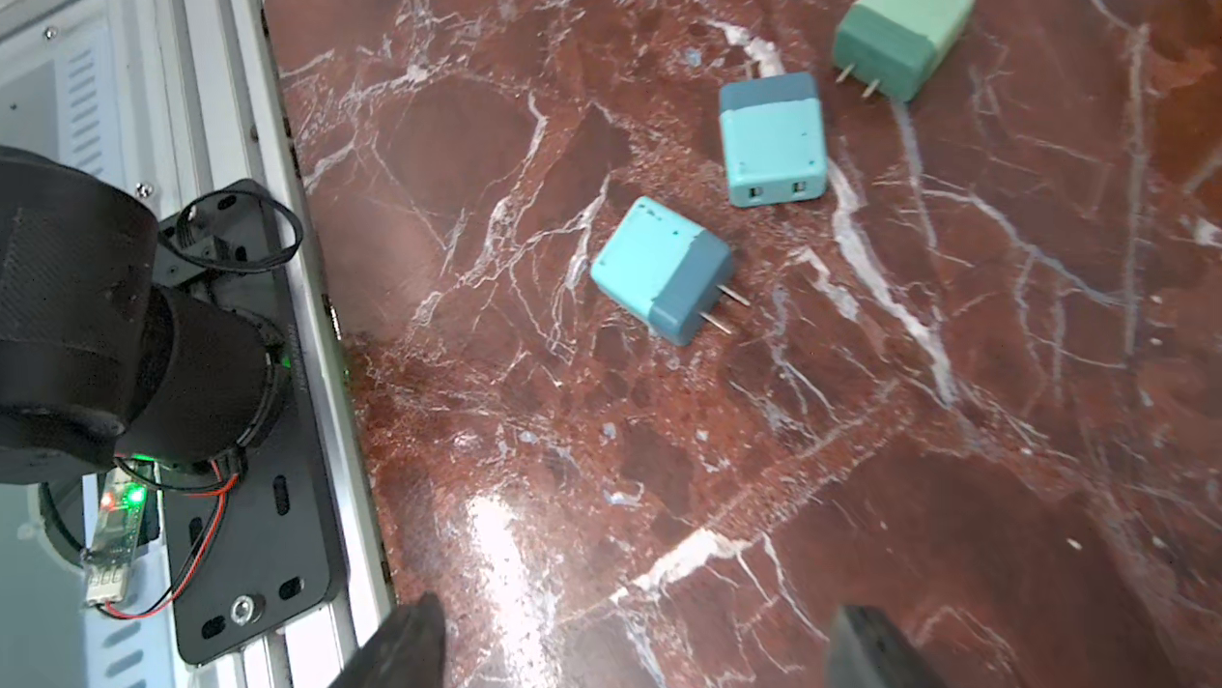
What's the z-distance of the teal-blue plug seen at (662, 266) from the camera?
~258 mm.
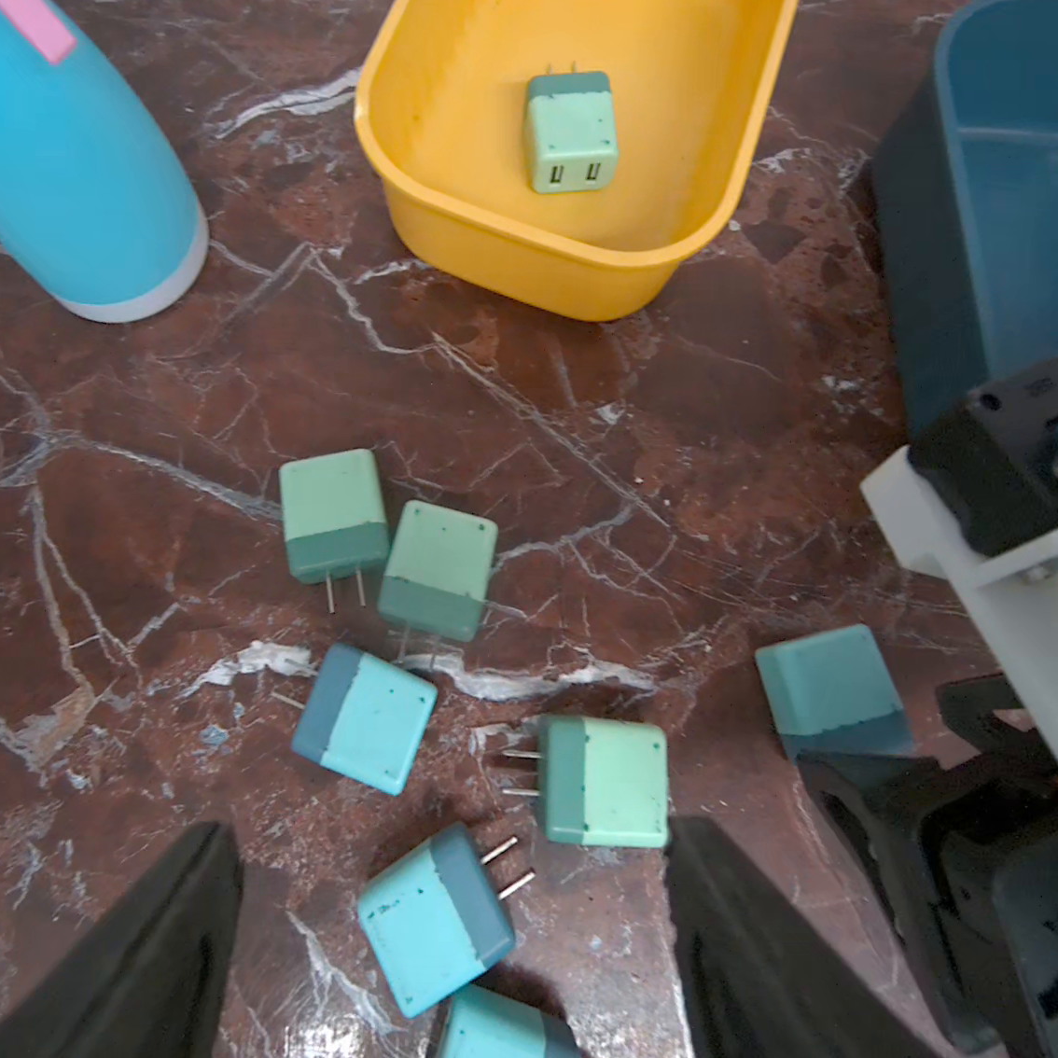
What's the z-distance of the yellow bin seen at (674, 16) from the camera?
~349 mm.
